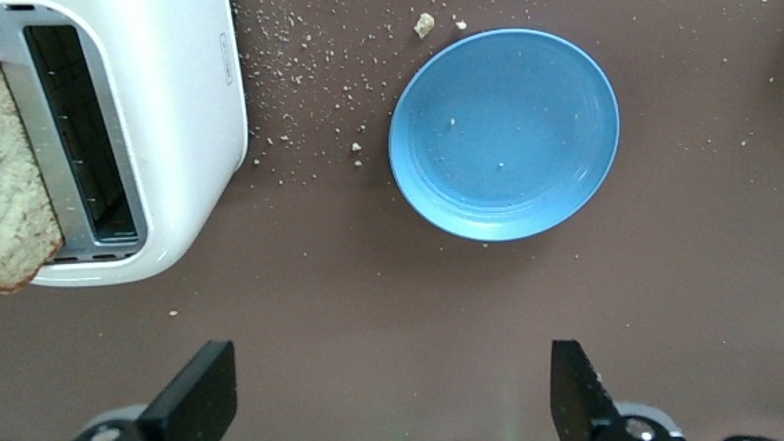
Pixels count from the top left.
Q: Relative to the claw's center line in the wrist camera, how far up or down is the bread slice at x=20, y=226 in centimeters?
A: up by 1.3
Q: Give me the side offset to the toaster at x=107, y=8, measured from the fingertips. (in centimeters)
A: left by 14.4
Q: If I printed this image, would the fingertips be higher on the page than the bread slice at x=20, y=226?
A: no
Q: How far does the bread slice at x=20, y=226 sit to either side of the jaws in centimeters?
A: left by 20.2
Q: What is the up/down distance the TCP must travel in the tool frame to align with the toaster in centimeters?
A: up by 12.1
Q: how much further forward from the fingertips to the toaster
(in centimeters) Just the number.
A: 10.1
